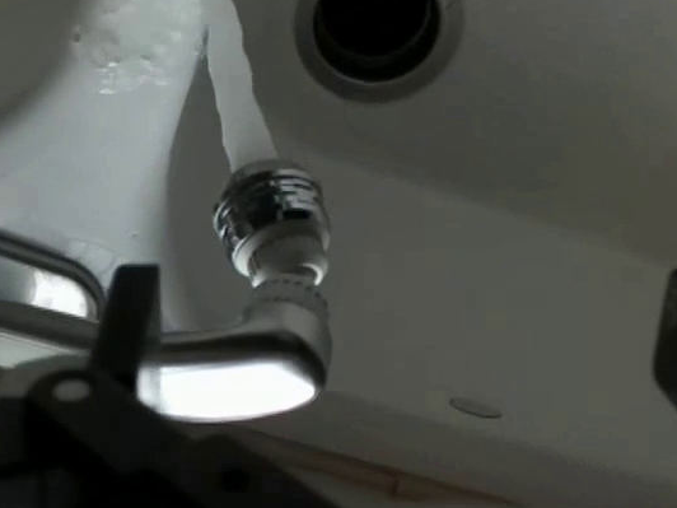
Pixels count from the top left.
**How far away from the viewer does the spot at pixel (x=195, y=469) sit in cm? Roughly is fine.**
The depth is 9 centimeters.

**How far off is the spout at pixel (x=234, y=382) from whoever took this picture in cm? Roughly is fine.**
24 centimeters.

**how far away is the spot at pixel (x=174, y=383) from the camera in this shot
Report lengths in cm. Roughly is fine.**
Roughly 24 centimeters from the viewpoint.

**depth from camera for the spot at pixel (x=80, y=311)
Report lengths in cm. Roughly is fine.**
I'd estimate 45 centimeters.

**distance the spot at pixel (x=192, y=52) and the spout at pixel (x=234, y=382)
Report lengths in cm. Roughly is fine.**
I'd say 20 centimeters.

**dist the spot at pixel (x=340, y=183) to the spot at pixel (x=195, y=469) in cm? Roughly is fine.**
Roughly 59 centimeters in a straight line.

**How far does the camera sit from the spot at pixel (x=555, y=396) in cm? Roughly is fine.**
Depth: 57 centimeters.

